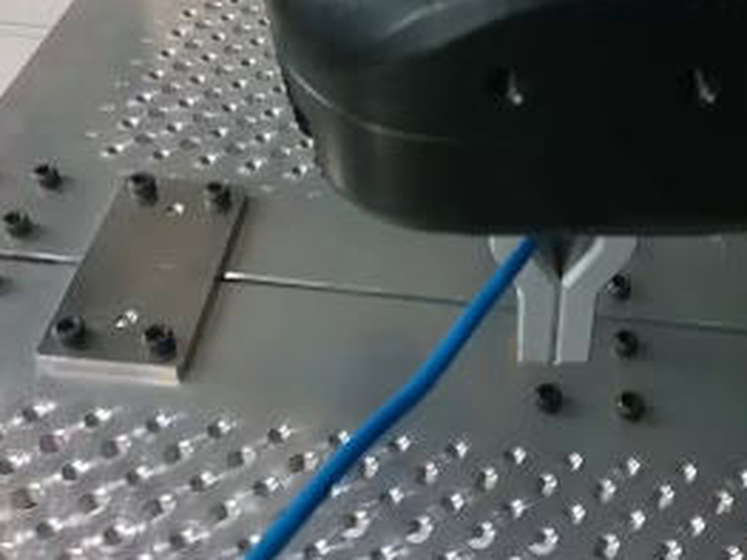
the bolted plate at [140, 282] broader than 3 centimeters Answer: Yep
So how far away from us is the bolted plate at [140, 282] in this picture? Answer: 32.5 centimeters
